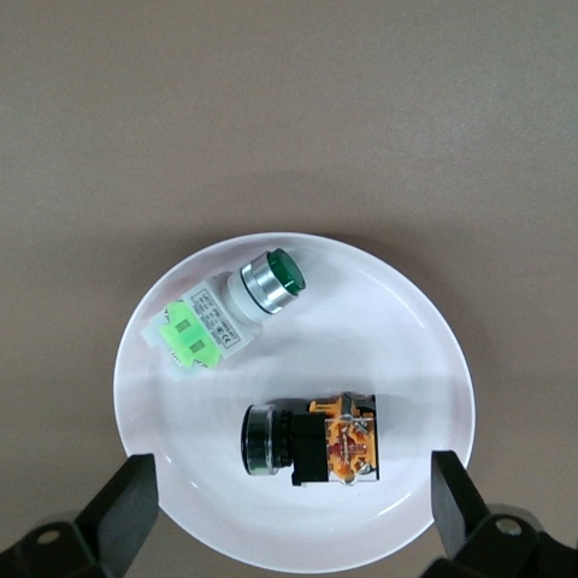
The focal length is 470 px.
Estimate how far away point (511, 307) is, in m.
0.227
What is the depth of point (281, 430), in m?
0.229
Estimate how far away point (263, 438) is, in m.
0.224
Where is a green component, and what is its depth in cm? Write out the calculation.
Position in the image: (189, 340)
Endpoints: (166, 307), (207, 366)
Apparent size = √((207 − 166)² + (366 − 307)²) = 72 px
True size ≈ 3.4 cm
Depth = focal length × true size ÷ apparent size = 470 × 3.4 ÷ 72 = 22.2 cm
